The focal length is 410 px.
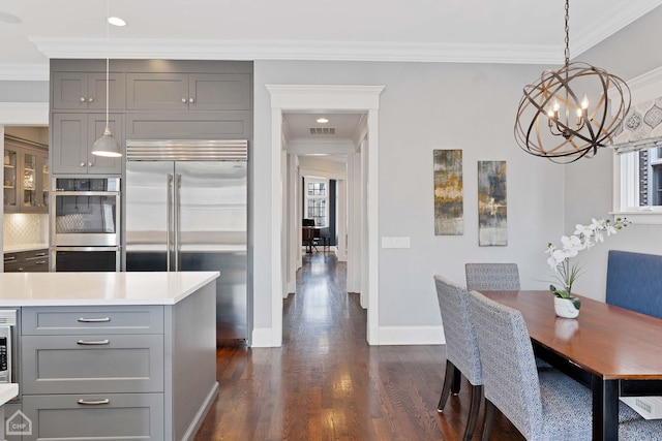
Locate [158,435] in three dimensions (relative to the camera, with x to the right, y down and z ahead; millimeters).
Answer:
(-854, 1067, 2027)

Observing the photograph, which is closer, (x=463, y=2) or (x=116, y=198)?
(x=463, y=2)

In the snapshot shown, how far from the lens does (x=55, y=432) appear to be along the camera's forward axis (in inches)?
80.0

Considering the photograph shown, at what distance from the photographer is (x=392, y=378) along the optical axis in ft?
10.9

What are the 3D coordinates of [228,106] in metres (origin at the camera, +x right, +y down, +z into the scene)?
(-1.04, -1.15, 4.15)

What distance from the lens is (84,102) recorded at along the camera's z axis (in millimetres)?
4121

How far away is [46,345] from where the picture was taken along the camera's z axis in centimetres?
201

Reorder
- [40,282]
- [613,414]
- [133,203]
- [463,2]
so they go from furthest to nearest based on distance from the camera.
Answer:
[133,203] → [463,2] → [40,282] → [613,414]

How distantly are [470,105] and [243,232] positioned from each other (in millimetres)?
2683

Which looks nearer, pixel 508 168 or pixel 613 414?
pixel 613 414

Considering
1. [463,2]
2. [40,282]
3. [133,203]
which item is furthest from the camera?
[133,203]

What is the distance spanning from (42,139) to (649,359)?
23.7 feet

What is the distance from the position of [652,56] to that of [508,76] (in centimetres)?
131

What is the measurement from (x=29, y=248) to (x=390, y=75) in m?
5.10

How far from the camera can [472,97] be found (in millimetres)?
4273

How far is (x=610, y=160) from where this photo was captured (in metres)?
3.61

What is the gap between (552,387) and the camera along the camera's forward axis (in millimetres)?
2027

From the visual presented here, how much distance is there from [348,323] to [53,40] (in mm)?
4328

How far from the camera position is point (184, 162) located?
401 cm

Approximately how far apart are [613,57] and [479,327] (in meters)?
3.04

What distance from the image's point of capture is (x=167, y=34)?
3887 mm

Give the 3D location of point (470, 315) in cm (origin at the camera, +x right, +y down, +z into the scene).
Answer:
(80, 55, 236)

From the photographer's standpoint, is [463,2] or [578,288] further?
[578,288]
